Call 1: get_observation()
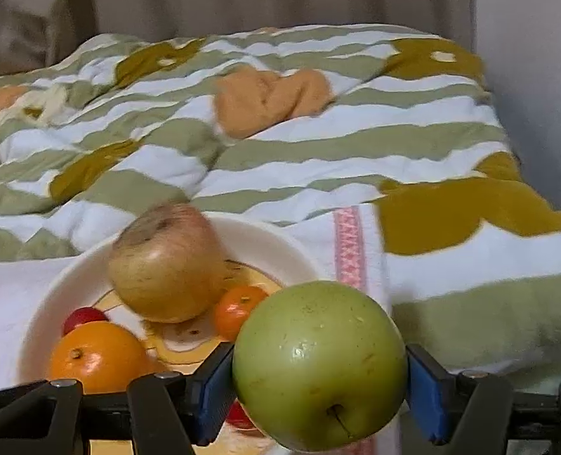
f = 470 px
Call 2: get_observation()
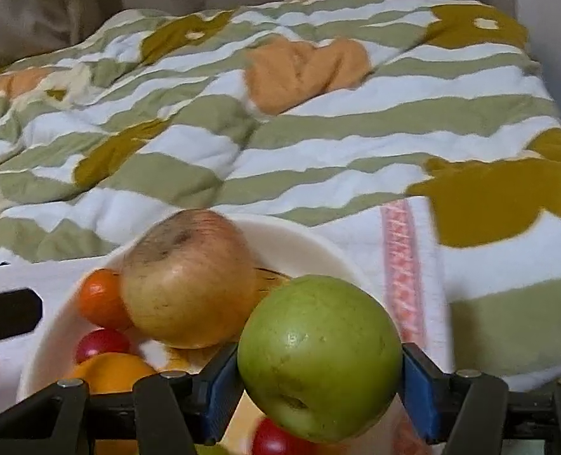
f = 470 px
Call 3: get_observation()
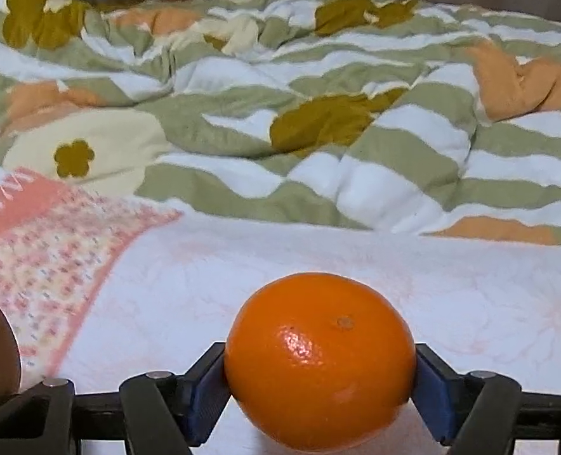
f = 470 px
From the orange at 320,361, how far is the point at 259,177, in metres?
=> 0.514 metres
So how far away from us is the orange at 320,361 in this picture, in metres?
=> 0.111 metres
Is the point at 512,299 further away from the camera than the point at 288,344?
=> yep
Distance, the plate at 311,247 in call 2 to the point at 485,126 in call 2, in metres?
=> 0.468 metres
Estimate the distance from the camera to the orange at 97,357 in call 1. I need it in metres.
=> 0.222 metres
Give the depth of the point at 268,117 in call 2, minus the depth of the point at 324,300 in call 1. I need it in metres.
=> 0.627 metres
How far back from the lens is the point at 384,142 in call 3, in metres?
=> 0.546 metres
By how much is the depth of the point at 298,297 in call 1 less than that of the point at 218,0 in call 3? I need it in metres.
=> 0.958 metres
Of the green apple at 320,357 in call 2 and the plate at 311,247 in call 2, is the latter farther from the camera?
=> yep
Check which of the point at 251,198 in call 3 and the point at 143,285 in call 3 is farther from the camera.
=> the point at 251,198 in call 3
